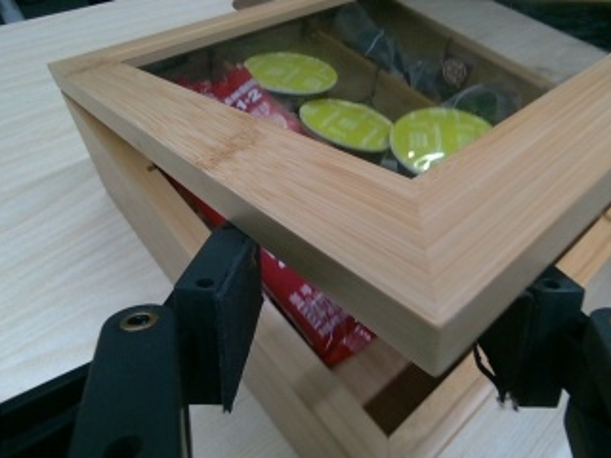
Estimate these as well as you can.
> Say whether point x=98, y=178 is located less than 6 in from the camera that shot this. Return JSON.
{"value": false}
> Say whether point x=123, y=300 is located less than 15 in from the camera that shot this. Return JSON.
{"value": true}
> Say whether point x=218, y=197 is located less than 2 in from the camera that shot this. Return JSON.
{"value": false}
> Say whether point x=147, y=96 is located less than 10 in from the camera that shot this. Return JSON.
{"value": true}
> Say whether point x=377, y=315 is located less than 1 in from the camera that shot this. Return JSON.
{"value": false}
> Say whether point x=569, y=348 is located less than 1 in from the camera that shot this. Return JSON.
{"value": false}
